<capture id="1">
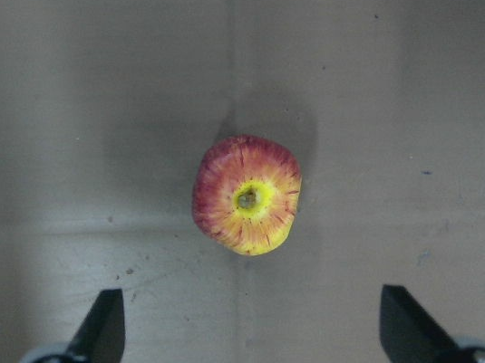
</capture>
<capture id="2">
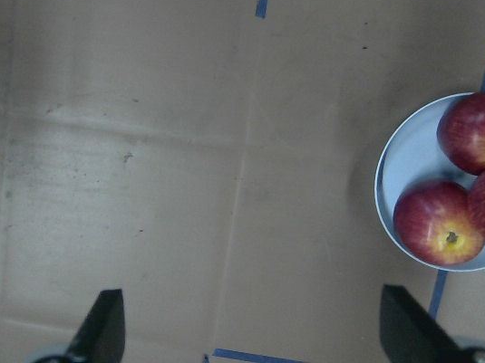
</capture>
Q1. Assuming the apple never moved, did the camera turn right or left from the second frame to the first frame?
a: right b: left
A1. a

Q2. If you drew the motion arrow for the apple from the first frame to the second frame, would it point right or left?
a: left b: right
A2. b

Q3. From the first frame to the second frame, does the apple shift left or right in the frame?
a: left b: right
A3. b

